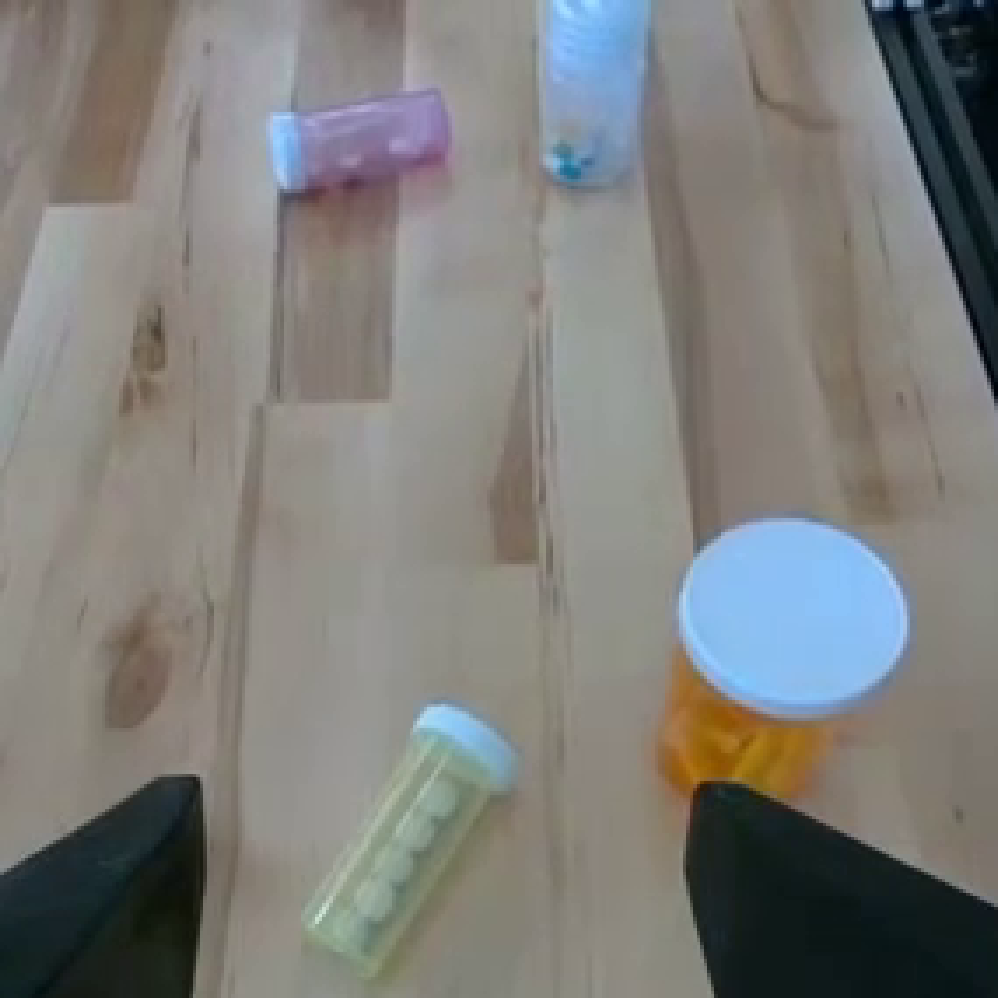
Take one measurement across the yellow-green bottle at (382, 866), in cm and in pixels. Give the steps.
True span ≈ 6.6 cm
Opposite edges: (325, 948), (485, 722)
Apparent span = sqrt((485 - 325)^2 + (948 - 722)^2) = 277 px
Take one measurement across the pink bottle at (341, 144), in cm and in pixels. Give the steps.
True span ≈ 6.4 cm
Opposite edges: (269, 157), (445, 126)
Apparent span = sqrt((445 - 269)^2 + (157 - 126)^2) = 179 px
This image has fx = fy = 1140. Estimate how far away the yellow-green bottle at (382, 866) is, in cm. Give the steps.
Distance from the camera = focal length * true span / apparent span = 1140 * 6.6 / 277 = 27.2 cm
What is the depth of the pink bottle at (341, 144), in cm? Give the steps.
Distance from the camera = focal length * true span / apparent span = 1140 * 6.4 / 179 = 40.8 cm
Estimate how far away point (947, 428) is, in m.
0.334
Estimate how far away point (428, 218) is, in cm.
40.0
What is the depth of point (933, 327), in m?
0.355
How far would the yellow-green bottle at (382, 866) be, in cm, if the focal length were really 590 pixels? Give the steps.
Distance from the camera = focal length * true span / apparent span = 590 * 6.6 / 277 = 14.1 cm
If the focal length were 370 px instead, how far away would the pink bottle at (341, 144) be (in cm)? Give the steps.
Distance from the camera = focal length * true span / apparent span = 370 * 6.4 / 179 = 13.2 cm
